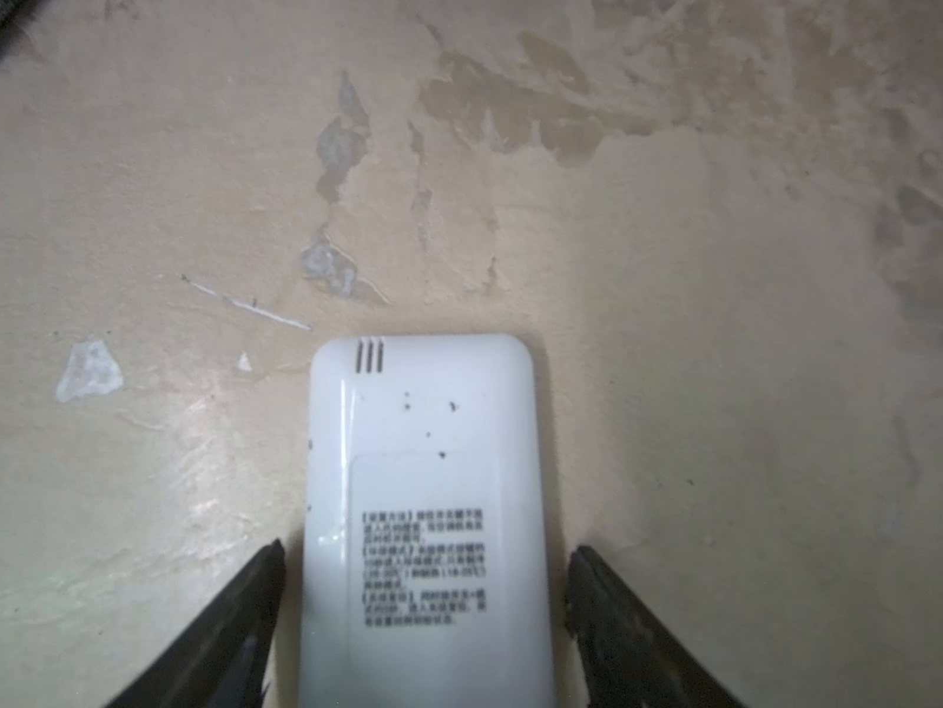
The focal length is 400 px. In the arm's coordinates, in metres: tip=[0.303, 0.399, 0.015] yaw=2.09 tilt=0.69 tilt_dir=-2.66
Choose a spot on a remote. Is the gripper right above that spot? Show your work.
Remote: at (419, 490)
Where the gripper would land: (423, 577)
Error right in the image ≈ 0.000 m
Error up in the image ≈ 0.020 m
Image right, in the arm's axes = (cos(yaw), sin(yaw)) = (cos(2.09), sin(2.09)) = (-0.496, 0.868)
Image up, in the arm's axes = (-sin(yaw), cos(yaw)) = (-0.868, -0.496)
Move = error right × image right + error up × image up = 0.000 × (-0.496, 0.868) + 0.020 × (-0.868, -0.496) = (-0.017, -0.010) m
Target = tip + move = (0.303, 0.399) + (-0.017, -0.010) = (0.286, 0.389) m
Length of the move = √((-0.017)² + (-0.010)²) = 0.01972 m
Lined up (within 0.02 m)? 0.01972 < 0.02, so yes
